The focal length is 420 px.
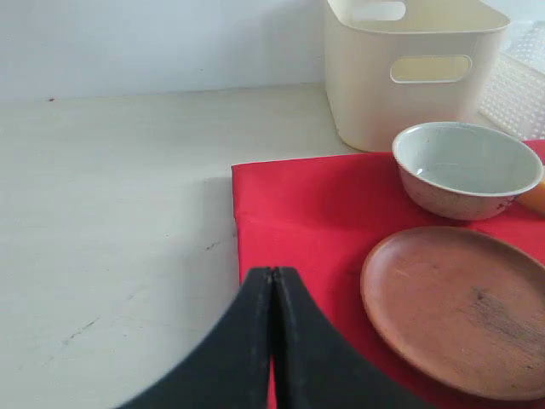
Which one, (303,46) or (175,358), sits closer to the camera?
(175,358)

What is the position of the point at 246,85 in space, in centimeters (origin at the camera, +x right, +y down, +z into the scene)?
(-3.9, -15.9, 66.6)

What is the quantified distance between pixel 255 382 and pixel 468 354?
9.91 inches

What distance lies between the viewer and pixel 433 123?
425mm

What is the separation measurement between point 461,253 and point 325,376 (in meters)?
0.305

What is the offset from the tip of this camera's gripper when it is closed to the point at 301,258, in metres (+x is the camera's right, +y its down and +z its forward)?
(0.024, 0.029, 0.228)

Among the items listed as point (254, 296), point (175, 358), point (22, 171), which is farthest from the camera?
point (22, 171)

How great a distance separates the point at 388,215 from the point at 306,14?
14.09 inches

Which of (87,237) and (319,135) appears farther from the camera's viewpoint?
(319,135)

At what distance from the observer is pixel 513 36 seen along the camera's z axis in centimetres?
61.4

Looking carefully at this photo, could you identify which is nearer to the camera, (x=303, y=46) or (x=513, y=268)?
(x=513, y=268)

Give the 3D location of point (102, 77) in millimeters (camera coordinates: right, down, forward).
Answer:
(-252, -162, 632)

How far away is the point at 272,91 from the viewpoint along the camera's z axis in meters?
0.653

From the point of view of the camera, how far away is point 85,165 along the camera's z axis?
1.615 feet

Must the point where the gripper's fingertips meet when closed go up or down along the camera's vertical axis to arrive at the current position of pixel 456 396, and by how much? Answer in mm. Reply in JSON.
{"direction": "down", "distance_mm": 92}

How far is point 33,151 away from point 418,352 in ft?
1.595

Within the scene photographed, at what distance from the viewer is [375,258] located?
1.076 ft

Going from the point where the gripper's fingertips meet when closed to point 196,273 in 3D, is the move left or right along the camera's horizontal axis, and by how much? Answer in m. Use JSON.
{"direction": "left", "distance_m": 0.064}

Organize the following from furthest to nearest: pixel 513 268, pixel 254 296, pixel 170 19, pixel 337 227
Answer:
pixel 170 19, pixel 337 227, pixel 513 268, pixel 254 296

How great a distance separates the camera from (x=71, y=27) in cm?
58.7

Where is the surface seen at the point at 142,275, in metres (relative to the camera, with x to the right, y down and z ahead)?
(-0.107, 0.075, 0.350)

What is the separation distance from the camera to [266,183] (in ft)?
1.433

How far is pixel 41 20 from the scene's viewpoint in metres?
0.577

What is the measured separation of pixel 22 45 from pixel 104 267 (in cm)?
40.9

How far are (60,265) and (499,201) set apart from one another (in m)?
0.369

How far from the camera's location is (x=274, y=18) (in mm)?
610

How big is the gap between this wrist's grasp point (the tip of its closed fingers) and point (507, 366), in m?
0.215
